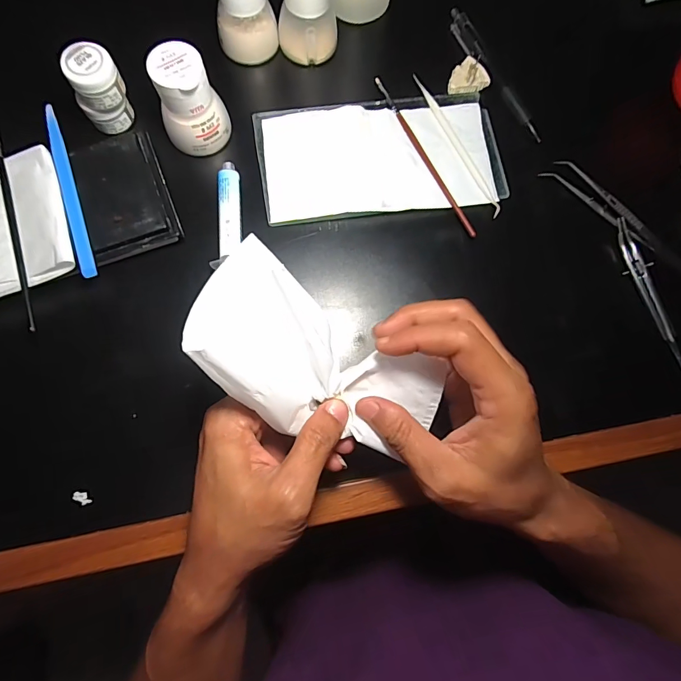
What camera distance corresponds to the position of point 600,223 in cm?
33.0

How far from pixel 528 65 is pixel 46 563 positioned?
794 millimetres

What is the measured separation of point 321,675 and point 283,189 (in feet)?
1.176

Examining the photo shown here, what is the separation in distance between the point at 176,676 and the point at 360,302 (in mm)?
256

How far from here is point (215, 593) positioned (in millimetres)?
204

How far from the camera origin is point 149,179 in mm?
295

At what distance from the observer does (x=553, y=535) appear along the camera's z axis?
0.231 metres

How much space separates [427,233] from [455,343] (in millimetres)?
152

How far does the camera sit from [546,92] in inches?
21.94

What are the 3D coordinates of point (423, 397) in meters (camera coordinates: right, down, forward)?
(0.050, 0.035, 0.238)

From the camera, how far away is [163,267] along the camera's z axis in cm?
30.0

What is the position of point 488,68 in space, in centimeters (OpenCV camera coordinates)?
(12.8, -23.6, 33.9)

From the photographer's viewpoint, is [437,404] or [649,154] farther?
[649,154]

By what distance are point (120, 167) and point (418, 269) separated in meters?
0.240

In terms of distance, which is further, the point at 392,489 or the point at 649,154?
the point at 649,154

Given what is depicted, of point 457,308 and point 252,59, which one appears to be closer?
point 457,308

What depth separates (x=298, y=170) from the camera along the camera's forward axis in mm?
316

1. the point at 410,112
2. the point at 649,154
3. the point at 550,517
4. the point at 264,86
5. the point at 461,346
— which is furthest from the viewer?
the point at 649,154

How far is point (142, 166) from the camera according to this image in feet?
0.972

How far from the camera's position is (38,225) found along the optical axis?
10.69 inches

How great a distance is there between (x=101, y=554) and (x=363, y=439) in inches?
7.59

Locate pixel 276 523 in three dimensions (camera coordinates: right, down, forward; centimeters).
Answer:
(-3.1, 9.0, 19.2)

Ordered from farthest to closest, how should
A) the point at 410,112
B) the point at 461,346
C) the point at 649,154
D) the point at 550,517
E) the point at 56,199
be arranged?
the point at 649,154 > the point at 410,112 > the point at 56,199 > the point at 550,517 > the point at 461,346
